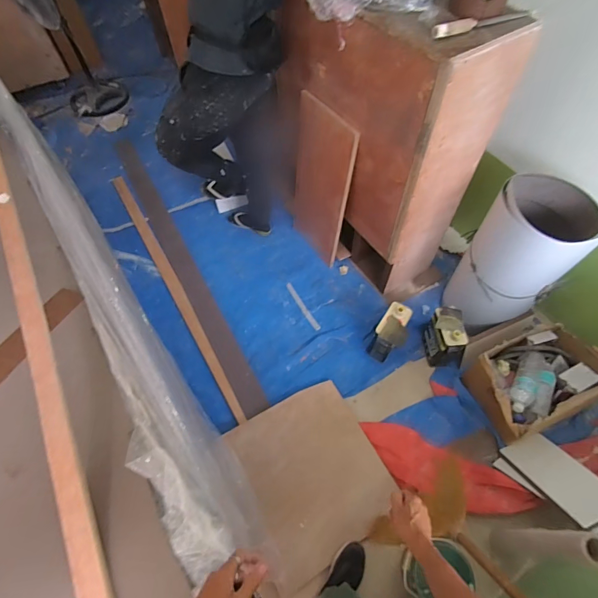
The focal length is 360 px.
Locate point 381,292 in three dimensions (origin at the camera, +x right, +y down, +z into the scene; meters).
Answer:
(0.399, -0.030, 1.758)

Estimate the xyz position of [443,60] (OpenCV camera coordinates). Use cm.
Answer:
(36.0, -59.3, 91.0)

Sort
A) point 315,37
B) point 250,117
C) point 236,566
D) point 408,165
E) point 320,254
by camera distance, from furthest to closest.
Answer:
point 320,254 → point 250,117 → point 315,37 → point 408,165 → point 236,566

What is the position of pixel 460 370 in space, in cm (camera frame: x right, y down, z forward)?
(68.7, 30.6, 154.0)

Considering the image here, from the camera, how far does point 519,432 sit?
1.258 m

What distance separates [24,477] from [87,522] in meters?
0.278

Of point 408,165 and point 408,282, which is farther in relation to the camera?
point 408,282

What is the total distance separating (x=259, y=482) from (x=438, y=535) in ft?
2.059

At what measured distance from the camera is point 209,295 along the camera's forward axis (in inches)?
71.03

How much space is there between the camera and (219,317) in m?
1.735

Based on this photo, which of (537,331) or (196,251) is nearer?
(537,331)

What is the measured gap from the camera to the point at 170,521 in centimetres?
69.4

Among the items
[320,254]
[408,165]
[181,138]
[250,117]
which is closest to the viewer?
[408,165]

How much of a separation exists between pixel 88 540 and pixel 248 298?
1238mm

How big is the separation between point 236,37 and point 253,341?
1166 millimetres

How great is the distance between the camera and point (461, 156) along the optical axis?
1.217 m

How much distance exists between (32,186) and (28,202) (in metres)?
0.067

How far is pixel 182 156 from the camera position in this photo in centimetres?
155.5

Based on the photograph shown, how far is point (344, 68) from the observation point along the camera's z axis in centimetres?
120.9

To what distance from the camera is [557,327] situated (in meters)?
1.447

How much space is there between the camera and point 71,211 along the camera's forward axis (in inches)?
50.18

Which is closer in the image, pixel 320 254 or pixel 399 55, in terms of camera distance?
pixel 399 55

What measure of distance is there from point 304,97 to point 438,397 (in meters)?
1.338
